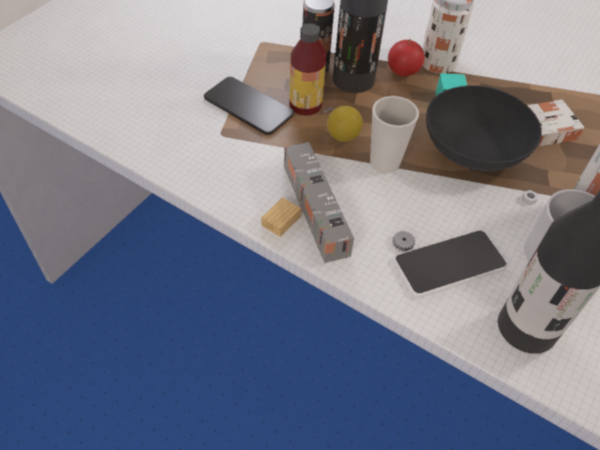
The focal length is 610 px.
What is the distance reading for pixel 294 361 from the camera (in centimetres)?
152.5

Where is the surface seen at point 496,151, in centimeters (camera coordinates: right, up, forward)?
(31.5, 11.8, 98.5)

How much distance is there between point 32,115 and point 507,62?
851mm

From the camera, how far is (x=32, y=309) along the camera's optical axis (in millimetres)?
1585

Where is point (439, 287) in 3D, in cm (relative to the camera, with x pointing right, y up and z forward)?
(18.5, -8.3, 81.6)

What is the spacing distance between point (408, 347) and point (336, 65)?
807 millimetres

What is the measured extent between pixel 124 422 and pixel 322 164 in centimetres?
84.3

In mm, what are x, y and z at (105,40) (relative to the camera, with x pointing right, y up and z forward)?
(-366, 347, 1139)

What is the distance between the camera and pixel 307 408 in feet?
4.761

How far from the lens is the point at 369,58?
3.336ft

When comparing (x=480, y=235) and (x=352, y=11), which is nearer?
(x=480, y=235)

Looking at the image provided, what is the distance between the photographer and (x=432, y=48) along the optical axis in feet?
3.514

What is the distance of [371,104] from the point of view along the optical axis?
1.052m

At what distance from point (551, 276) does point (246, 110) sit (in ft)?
1.858

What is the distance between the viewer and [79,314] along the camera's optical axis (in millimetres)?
1582

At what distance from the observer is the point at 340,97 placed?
3.476ft

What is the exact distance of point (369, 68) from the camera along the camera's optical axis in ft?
3.397

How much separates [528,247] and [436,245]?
12.6 cm

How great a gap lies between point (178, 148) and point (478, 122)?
1.626ft
